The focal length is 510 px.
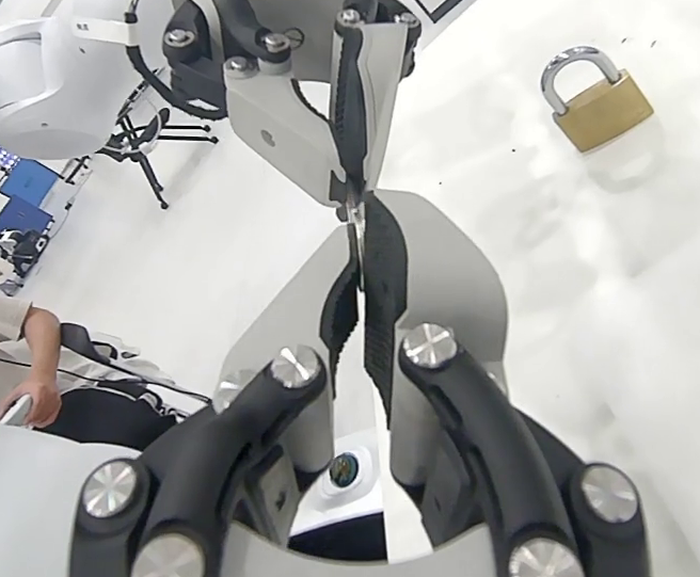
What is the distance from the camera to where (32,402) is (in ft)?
3.540

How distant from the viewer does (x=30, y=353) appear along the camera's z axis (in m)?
1.179

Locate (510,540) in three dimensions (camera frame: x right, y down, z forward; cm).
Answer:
(2.4, 3.6, 7.7)

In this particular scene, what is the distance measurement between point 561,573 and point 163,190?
4284 mm

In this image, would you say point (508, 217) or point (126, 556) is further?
point (508, 217)

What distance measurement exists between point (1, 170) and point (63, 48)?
19.055 feet

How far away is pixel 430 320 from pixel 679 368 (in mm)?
177

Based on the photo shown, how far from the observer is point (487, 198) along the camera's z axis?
1.144 ft

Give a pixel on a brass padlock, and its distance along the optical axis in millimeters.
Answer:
(598, 103), 276 millimeters

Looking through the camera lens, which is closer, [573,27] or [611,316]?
[611,316]

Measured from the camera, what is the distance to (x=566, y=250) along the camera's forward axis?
287 mm

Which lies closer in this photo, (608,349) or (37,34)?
(608,349)

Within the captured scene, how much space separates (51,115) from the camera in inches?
15.89

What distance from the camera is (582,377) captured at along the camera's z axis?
0.253m

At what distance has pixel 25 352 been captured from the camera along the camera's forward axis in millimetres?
1174

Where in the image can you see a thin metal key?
(355, 215)

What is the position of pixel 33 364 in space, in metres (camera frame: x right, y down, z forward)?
(-0.707, 0.175, 1.159)

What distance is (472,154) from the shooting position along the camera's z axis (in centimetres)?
37.9

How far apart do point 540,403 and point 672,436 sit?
60mm
